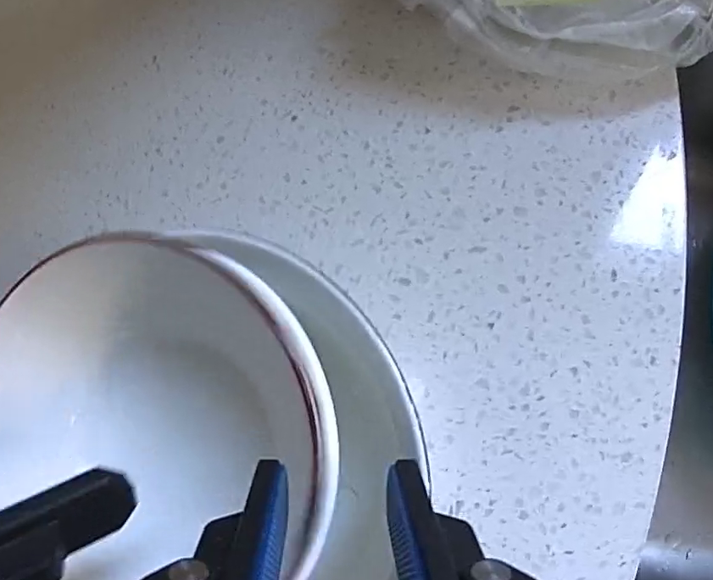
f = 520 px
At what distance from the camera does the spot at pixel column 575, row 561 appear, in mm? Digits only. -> 162
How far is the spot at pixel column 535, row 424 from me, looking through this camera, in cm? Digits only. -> 17.8
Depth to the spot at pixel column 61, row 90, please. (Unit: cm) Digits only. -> 28.4
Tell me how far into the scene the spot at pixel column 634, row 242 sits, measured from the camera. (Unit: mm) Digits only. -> 183
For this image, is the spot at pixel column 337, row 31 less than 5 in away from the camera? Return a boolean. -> False
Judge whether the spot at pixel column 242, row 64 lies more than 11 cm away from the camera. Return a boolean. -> True
